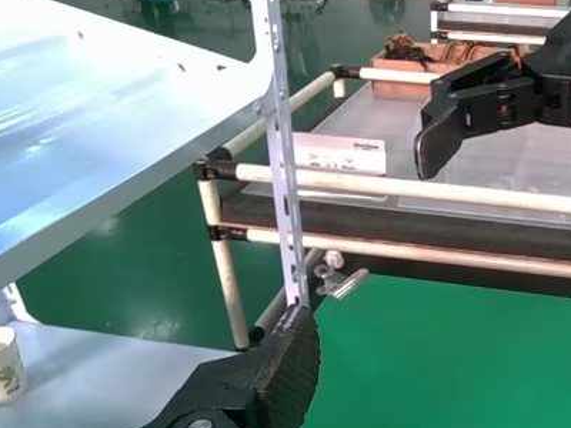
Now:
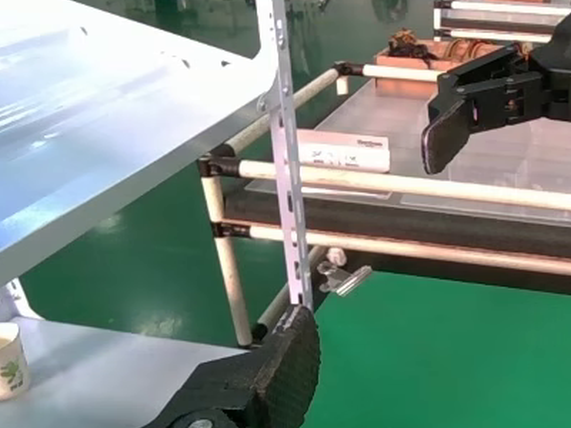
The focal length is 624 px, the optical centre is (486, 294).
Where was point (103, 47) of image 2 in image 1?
[99, 52]
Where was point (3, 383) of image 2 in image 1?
[0, 387]
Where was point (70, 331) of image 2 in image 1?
[67, 335]
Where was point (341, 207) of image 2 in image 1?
[338, 210]
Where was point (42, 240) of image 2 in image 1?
[39, 244]
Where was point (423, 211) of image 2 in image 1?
[420, 214]
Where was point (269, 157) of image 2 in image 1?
[265, 160]
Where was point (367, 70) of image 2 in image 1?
[364, 73]
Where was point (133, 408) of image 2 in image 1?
[130, 411]
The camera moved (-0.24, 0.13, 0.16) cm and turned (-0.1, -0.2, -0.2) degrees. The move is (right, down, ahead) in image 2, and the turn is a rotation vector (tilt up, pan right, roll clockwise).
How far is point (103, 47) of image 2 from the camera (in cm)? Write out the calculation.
Same point in image 1: (99, 52)
Lens distortion: small
Without the rotation = (99, 52) rotated by (0.1, 0.2, 0.2) degrees = (103, 50)
Disparity in y = 50 - 47 = 3 px, too small to triangulate
Estimated depth ≈ 60.8 cm
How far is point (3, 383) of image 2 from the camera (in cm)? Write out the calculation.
Same point in image 1: (0, 387)
Lens distortion: too large to triangulate
Estimated depth ≈ 74.1 cm
